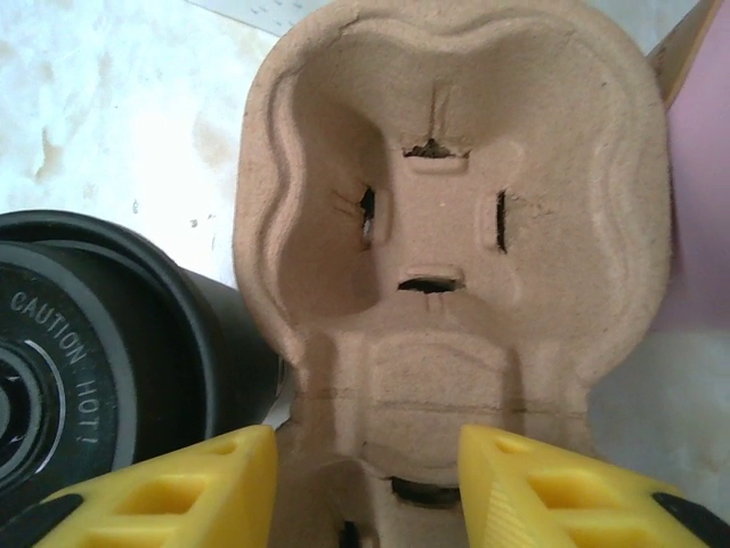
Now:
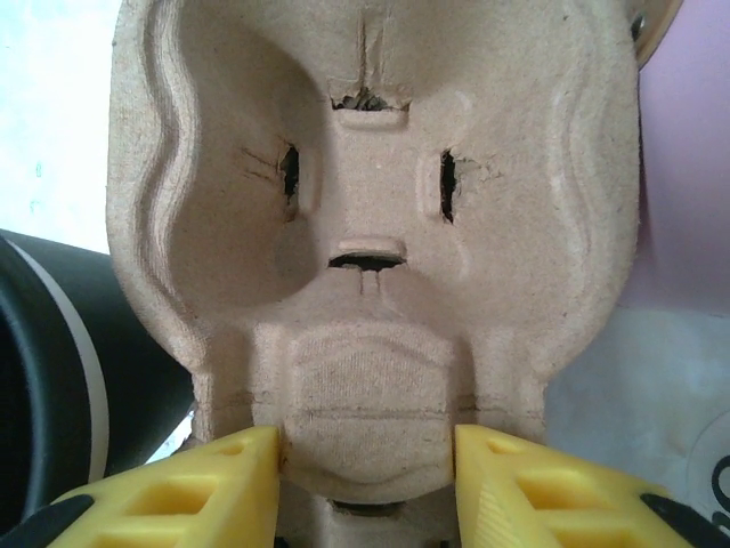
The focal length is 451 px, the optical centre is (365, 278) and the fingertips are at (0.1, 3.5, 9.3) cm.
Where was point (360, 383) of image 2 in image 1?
[428, 382]
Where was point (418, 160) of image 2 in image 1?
[476, 199]
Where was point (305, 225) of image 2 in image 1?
[378, 253]
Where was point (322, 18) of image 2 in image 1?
[399, 87]
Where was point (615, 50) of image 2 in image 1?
[647, 111]
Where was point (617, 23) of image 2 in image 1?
[648, 89]
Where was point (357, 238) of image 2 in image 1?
[423, 265]
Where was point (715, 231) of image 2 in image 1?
out of view
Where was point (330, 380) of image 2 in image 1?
[403, 378]
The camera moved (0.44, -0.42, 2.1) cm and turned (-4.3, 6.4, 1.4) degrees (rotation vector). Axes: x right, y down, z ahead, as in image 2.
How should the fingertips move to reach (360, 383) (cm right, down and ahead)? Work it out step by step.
Match in image 1: (428, 382)
Lens distortion: small
Without the rotation = (428, 382) rotated by (4.3, -6.4, -1.4) degrees = (379, 345)
Disparity in y = 345 - 383 = -38 px
Pixels from centre = 345 - 278 = 67 px
Depth = (focal length * move down - pixels from centre * move ahead) / disparity = (451 * (-0.42) - 67 * 2.1) / (-38) = (-189.42 - 140.7) / (-38) = -330.12 / (-38) = 8.7 cm
Right of the camera = (x - centre x) * depth / focal length = (360 - 365) * 8.7 / 451 = -0.1 cm
Down from the camera = (y - centre y) * depth / focal length = (383 - 278) * 8.7 / 451 = 2.0 cm
Offset = (right, down, depth) - fingertips = (-0.1, 2.0, 8.7) - (0.1, 3.5, 9.3) = (-0.2, -1.5, -0.6) cm
Between the fingers? maybe
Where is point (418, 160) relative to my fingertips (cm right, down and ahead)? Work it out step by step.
Match in image 1: (476, 199)
Lens distortion: small
Without the rotation = (476, 199) rotated by (4.3, -6.4, -1.4) degrees = (423, 163)
Disparity in x = 423 - 418 = 5 px, too small to triangulate
Depth by eye ≈ 12.6 cm
Right of the camera = (x - centre x) * depth / focal length = (418 - 365) * 12.6 / 451 = 1.5 cm
Down from the camera = (y - centre y) * depth / focal length = (160 - 278) * 12.6 / 451 = -3.3 cm
Offset = (right, down, depth) - fingertips = (1.5, -3.3, 12.6) - (0.1, 3.5, 9.3) = (1.4, -6.8, 3.3) cm
Between the fingers? no
